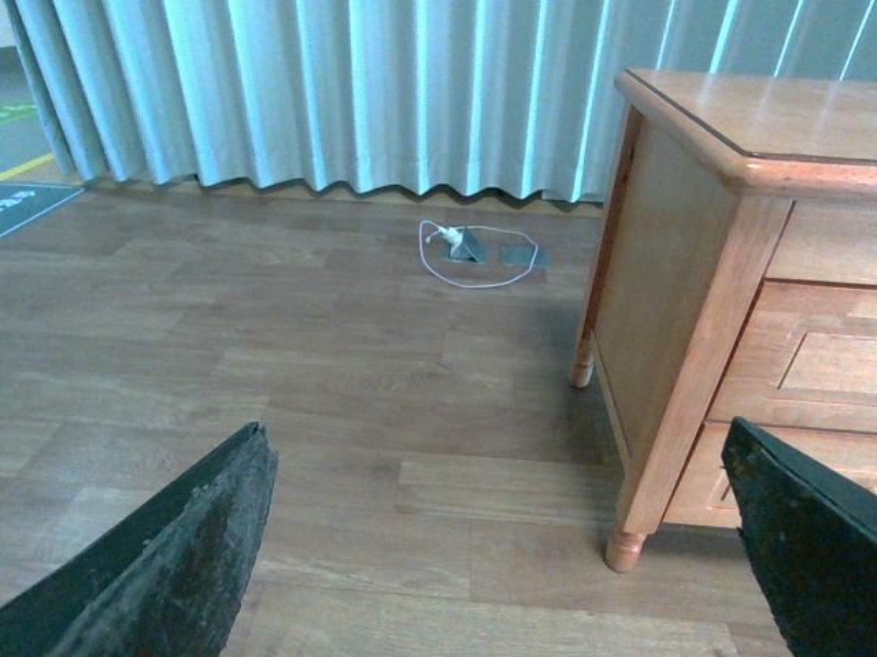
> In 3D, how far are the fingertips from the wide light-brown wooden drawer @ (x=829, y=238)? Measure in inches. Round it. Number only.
16
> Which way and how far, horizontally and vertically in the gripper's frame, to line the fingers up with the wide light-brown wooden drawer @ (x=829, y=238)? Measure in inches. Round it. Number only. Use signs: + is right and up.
(11, -3)
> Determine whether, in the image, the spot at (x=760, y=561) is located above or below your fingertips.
below
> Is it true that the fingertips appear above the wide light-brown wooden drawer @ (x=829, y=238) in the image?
no
